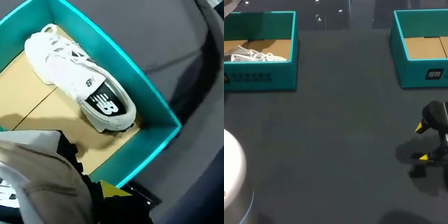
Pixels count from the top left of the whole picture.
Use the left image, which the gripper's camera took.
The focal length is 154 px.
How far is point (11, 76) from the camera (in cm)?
33.8
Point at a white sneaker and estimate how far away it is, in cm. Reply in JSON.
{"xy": [80, 86], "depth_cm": 25.3}
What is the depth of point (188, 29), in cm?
35.6
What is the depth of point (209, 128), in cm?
38.3
